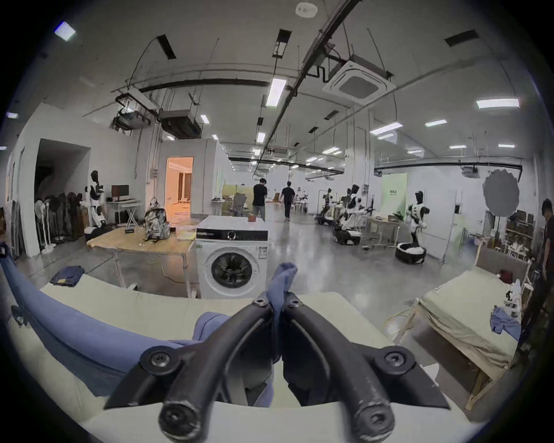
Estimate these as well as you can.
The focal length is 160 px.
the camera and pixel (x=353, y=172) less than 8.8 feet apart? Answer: nope
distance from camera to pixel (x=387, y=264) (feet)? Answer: approximately 8.9 feet
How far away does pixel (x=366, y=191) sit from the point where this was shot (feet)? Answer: approximately 19.3 feet
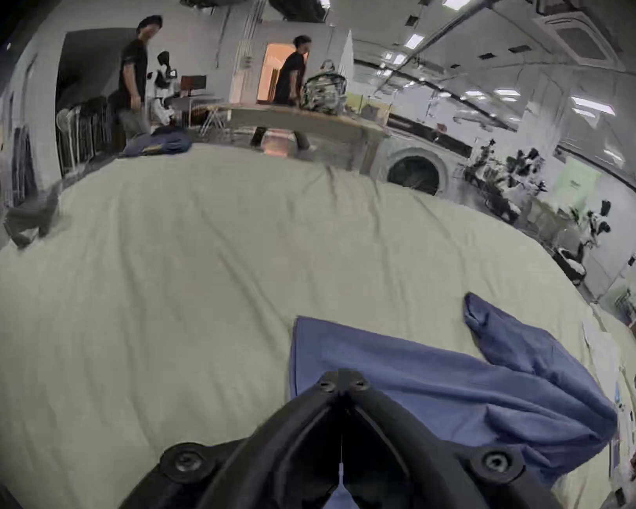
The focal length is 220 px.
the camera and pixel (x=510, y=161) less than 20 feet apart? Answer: yep
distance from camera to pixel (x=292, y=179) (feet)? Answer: approximately 1.9 feet
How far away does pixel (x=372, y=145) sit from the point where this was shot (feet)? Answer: approximately 3.9 feet
